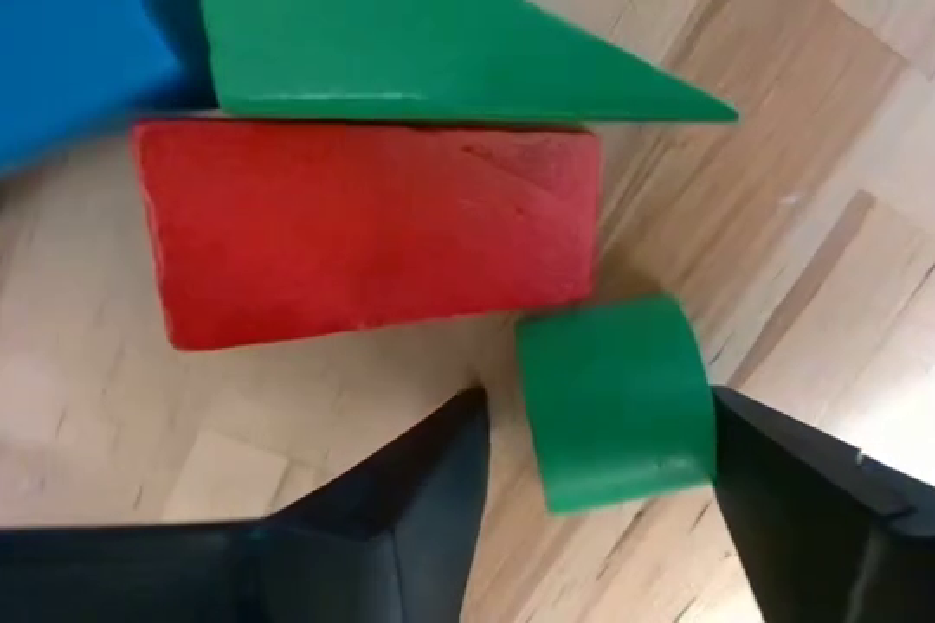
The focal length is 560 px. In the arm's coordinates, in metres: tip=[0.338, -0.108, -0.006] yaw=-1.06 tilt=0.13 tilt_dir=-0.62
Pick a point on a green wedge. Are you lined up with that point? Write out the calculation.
Green wedge: at (435, 63)
Going straight down, the gripper lands at: (604, 407)
Gap right in the picture ≈ -0.027 m
Gap up in the picture ≈ 0.059 m
Picture right, in the arm's axes = (cos(yaw), sin(yaw)) = (cos(-1.06), sin(-1.06)) = (0.489, -0.872)
Picture up, in the arm's axes = (-sin(yaw), cos(yaw)) = (0.872, 0.489)
Move = gap right * picture right + gap up * picture up = -0.027 * (0.489, -0.872) + 0.059 * (0.872, 0.489) = (0.038, 0.052) m
Target = tip + move = (0.338, -0.108) + (0.038, 0.052) = (0.376, -0.056) m
Distance to move = sqrt(0.038^2 + 0.052^2) = 0.064 m
Lined up (within 0.02 m)? 0.064 >= 0.02, so no
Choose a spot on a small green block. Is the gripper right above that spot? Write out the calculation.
Small green block: at (613, 402)
Going straight down, the gripper lands at: (604, 407)
Gap right in the picture ≈ -0.002 m
Gap up in the picture ≈ 0.010 m
Picture right, in the arm's axes = (cos(yaw), sin(yaw)) = (cos(-1.06), sin(-1.06)) = (0.489, -0.872)
Picture up, in the arm's axes = (-sin(yaw), cos(yaw)) = (0.872, 0.489)
Move = gap right * picture right + gap up * picture up = -0.002 * (0.489, -0.872) + 0.010 * (0.872, 0.489) = (0.008, 0.007) m
Target = tip + move = (0.338, -0.108) + (0.008, 0.007) = (0.346, -0.101) m
Distance to move = sqrt(0.008^2 + 0.007^2) = 0.011 m
Lined up (within 0.02 m)? 0.011 < 0.02, so yes
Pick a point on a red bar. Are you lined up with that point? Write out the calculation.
Red bar: at (361, 225)
Going straight down, the gripper lands at: (604, 407)
Gap right in the picture ≈ -0.039 m
Gap up in the picture ≈ 0.039 m
Picture right, in the arm's axes = (cos(yaw), sin(yaw)) = (cos(-1.06), sin(-1.06)) = (0.489, -0.872)
Picture up, in the arm's axes = (-sin(yaw), cos(yaw)) = (0.872, 0.489)
Move = gap right * picture right + gap up * picture up = -0.039 * (0.489, -0.872) + 0.039 * (0.872, 0.489) = (0.015, 0.053) m
Target = tip + move = (0.338, -0.108) + (0.015, 0.053) = (0.353, -0.055) m
Distance to move = sqrt(0.015^2 + 0.053^2) = 0.055 m
Lined up (within 0.02 m)? 0.055 >= 0.02, so no
